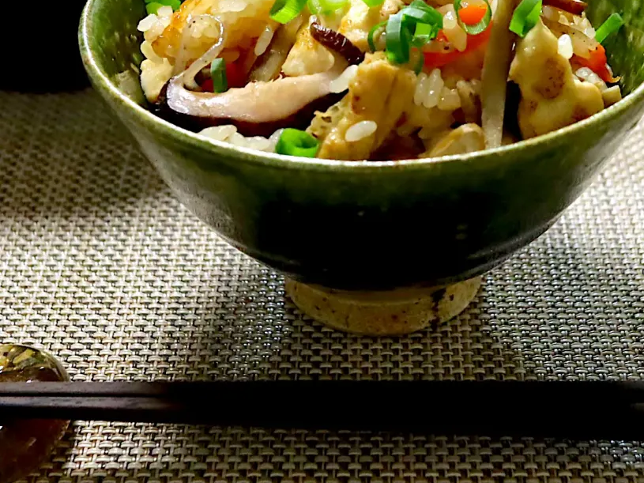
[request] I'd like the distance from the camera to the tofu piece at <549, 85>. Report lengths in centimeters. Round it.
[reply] The distance between the lens and the tofu piece at <549, 85> is 25 cm.
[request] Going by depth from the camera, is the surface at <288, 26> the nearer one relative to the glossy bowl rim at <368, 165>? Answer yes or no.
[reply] No
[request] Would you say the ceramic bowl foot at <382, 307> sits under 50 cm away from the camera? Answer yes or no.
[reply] Yes
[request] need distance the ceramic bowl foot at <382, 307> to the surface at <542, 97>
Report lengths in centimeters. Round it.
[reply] distance from the ceramic bowl foot at <382, 307> to the surface at <542, 97> is roughly 6 cm
